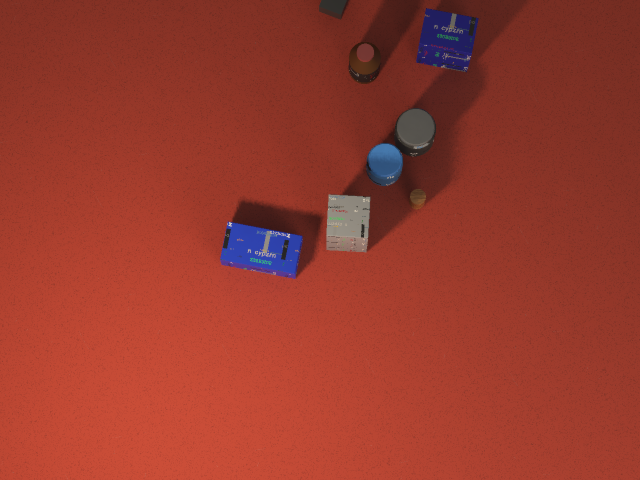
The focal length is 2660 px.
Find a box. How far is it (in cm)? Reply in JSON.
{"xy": [347, 223], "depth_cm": 451.4}
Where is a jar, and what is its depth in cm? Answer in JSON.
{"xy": [384, 164], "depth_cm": 462.2}
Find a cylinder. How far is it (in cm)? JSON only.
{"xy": [417, 199], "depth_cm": 465.7}
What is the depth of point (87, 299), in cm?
469.6
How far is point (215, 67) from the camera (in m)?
4.750
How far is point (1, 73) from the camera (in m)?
4.749
